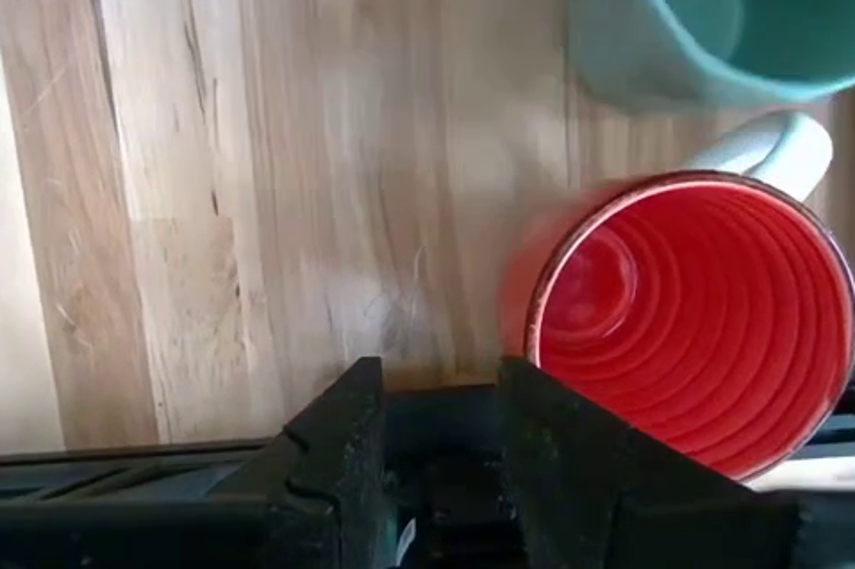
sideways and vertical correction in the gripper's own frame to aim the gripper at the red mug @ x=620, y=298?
Right 81 mm and down 31 mm.
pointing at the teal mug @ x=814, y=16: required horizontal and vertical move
Right 132 mm and up 73 mm.
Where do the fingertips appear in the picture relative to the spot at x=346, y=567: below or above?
Above.
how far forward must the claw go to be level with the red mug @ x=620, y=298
~121 mm.
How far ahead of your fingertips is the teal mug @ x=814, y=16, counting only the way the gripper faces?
~117 mm.
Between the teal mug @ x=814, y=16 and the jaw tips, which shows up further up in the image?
The teal mug @ x=814, y=16.
